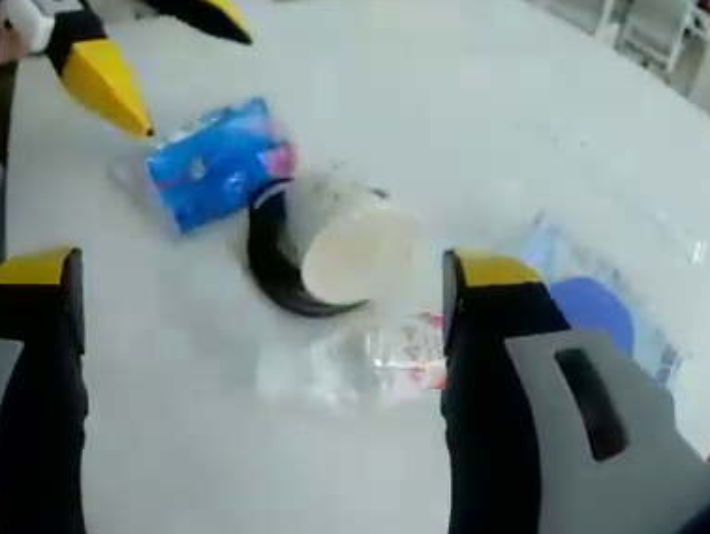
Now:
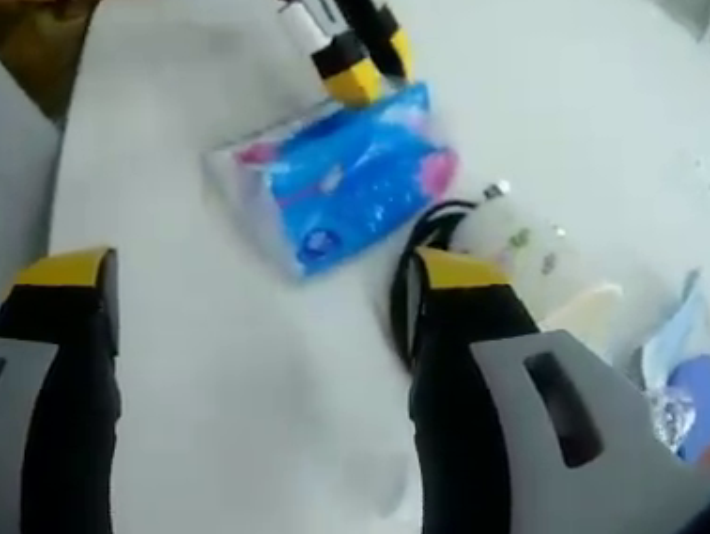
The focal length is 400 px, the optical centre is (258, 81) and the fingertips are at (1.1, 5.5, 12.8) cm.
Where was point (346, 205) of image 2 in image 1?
[209, 187]
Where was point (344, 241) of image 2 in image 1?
[208, 211]
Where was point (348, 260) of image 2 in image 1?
[214, 225]
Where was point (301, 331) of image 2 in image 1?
[183, 275]
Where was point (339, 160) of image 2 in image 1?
[200, 154]
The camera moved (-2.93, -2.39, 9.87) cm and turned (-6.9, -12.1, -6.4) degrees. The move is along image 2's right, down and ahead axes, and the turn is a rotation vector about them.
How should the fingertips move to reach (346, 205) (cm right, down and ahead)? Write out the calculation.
In image 1: (209, 187)
Lens distortion: small
Without the rotation = (209, 187) rotated by (6.9, 12.1, 6.4) degrees = (285, 135)
Disparity in y = 135 - 205 = -70 px
Pixels from centre = 135 - 81 = 54 px
Depth = (focal length * move down - pixels from centre * move ahead) / disparity = (400 * (-2.39) - 54 * 9.87) / (-70) = (-956 - 532.98) / (-70) = -1488.98 / (-70) = 21.3 cm
Right of the camera ≈ 5.0 cm
Down from the camera ≈ 7.0 cm
Offset = (right, down, depth) - fingertips = (5.0, 7.0, 21.3) - (1.1, 5.5, 12.8) = (3.9, 1.5, 8.5) cm
Is that point where the fingertips would close? no
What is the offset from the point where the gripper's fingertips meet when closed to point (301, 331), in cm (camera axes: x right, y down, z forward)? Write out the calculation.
In image 1: (183, 275)
Lens distortion: too large to triangulate
Depth by eye ≈ 16.3 cm
Right of the camera ≈ 2.1 cm
Down from the camera ≈ 12.0 cm
Offset = (right, down, depth) - fingertips = (2.1, 12.0, 16.3) - (1.1, 5.5, 12.8) = (1.0, 6.5, 3.5) cm
Is that point where the fingertips would close? no
